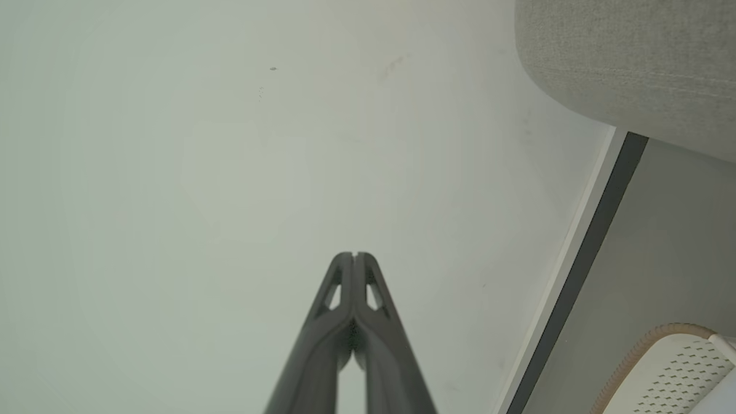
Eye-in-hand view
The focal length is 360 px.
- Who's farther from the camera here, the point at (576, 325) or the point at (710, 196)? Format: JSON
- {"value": "point at (576, 325)"}
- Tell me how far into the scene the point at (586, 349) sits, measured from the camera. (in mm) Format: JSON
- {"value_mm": 652}
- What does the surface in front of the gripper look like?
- It is a plain, pale, mostly bare surface with a few small marks on it.
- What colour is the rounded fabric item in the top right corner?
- Light grey-beige
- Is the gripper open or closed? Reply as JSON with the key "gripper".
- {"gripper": "closed"}
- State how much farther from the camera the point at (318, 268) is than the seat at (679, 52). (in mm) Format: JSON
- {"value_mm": 438}
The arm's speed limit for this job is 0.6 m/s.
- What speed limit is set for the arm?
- The arm's speed limit is 0.6 m/s.
